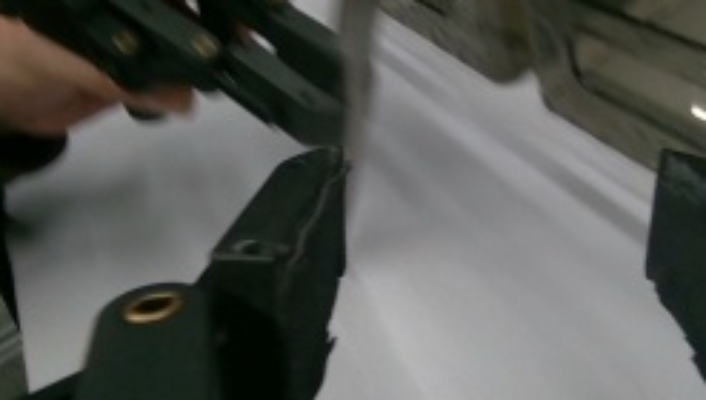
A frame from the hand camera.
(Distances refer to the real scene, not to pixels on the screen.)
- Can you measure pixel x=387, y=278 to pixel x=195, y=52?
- 12 cm
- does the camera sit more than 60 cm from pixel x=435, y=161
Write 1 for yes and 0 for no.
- 0
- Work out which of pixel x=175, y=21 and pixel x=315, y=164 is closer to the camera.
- pixel x=315, y=164
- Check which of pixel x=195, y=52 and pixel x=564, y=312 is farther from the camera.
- pixel x=564, y=312
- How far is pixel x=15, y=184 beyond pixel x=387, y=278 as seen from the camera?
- 15 cm
